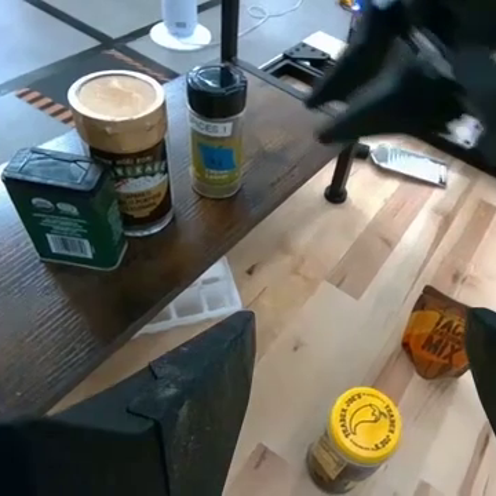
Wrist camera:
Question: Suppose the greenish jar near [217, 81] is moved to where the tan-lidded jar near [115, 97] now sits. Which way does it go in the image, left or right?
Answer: left

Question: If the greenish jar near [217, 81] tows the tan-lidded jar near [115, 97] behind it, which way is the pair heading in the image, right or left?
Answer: right

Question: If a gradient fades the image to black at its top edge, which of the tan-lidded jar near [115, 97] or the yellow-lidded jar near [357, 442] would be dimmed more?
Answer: the tan-lidded jar

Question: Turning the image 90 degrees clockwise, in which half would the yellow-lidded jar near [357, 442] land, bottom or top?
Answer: bottom

